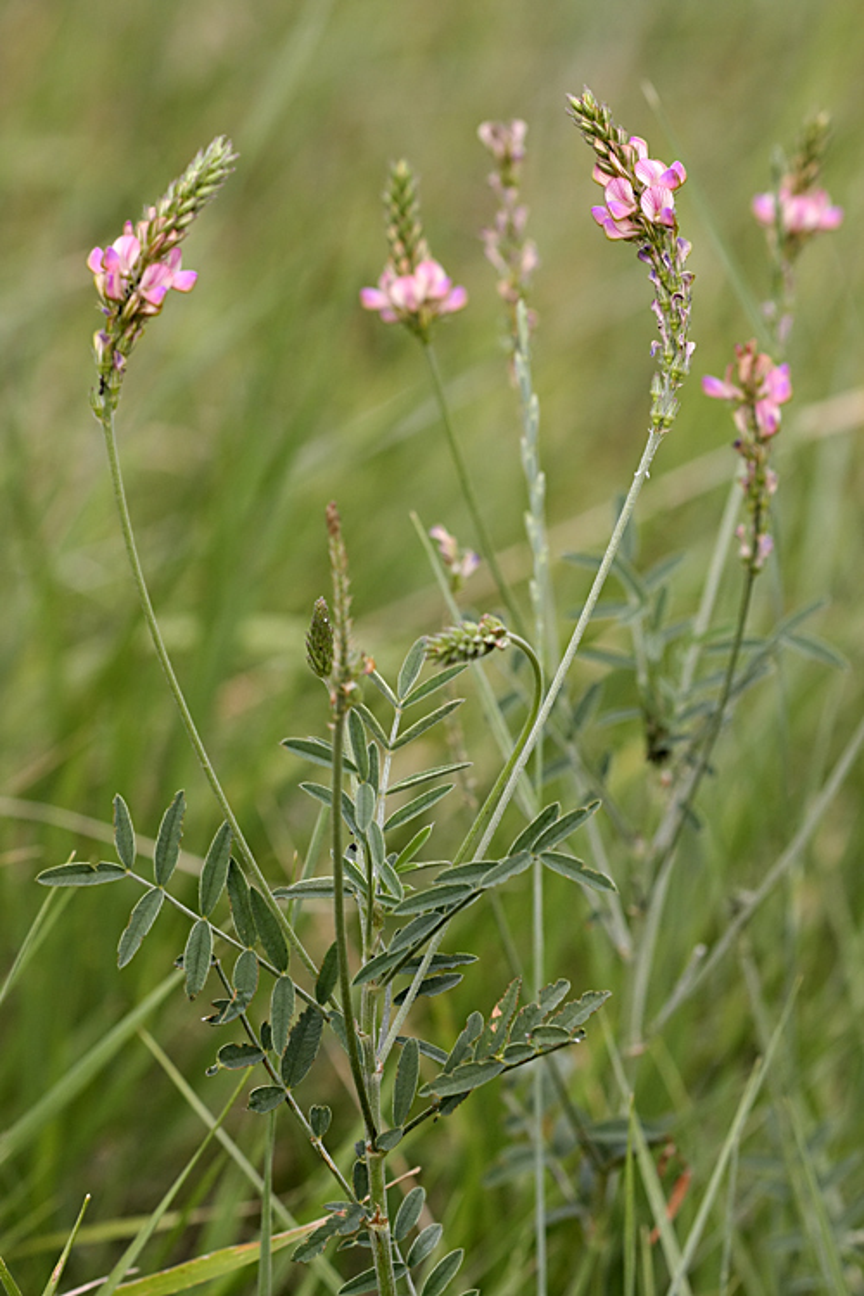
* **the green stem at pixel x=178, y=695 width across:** 0.002 m
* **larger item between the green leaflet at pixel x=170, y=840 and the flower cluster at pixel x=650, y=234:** the flower cluster
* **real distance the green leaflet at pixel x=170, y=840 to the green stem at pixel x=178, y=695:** 0.047 m
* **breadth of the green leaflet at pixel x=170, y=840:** 0.004 m
